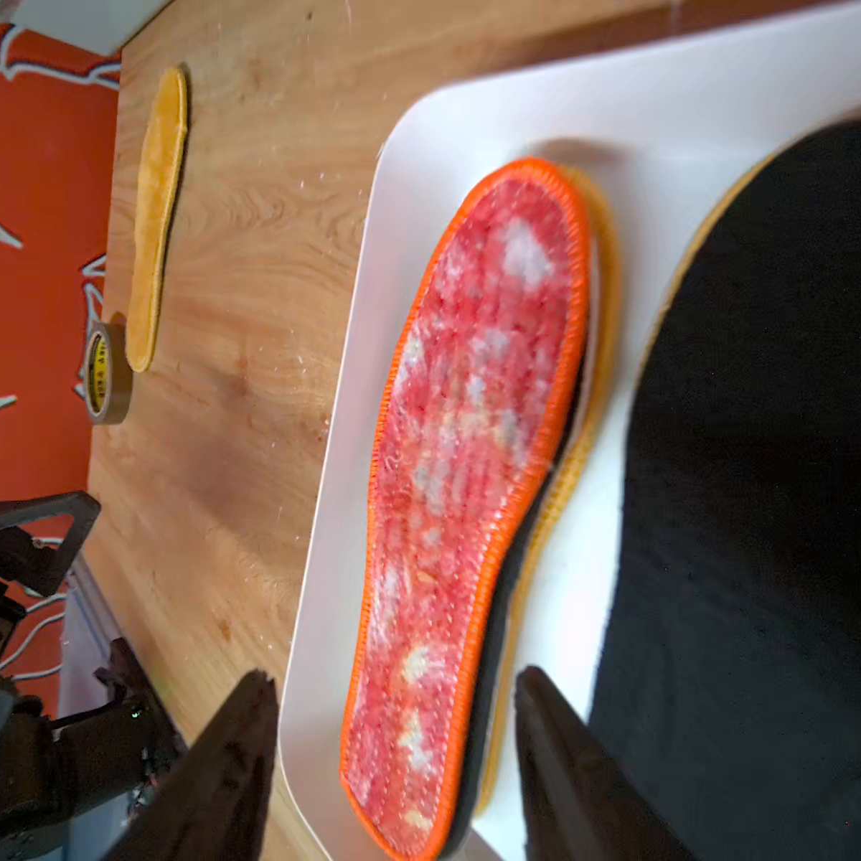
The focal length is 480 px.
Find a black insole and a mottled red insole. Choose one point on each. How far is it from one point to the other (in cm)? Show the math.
Black insole: at (859, 506), depth ≈ 10.1 cm
Mottled red insole: at (490, 351), depth ≈ 16.3 cm
Offset across the image ≈ 7.5 cm
Depth offset = 16.3 − 10.1 = 6.2 cm
Distance = √(offset across the image² + depth offset²) = √(7.5² + 6.2²) = 9.7 cm
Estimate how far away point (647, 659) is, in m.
0.13
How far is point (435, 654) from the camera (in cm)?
17.9
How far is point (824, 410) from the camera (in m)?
0.10
